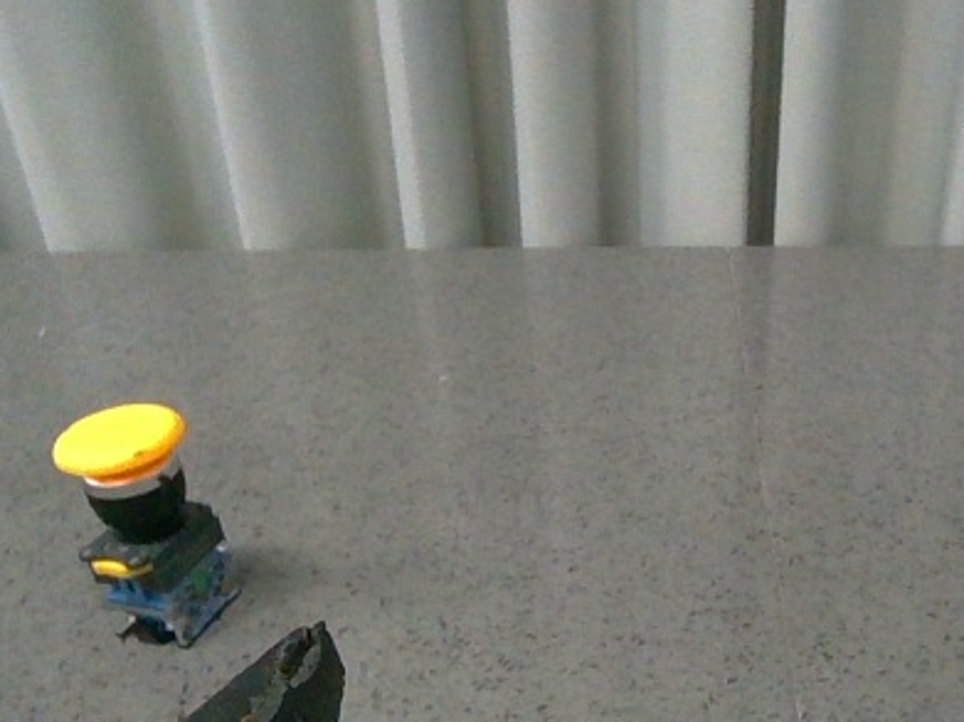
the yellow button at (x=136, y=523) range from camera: 31.4 cm
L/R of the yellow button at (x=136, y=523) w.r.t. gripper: left
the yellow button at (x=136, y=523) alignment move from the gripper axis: 16.6 cm to the left, then 11.4 cm down
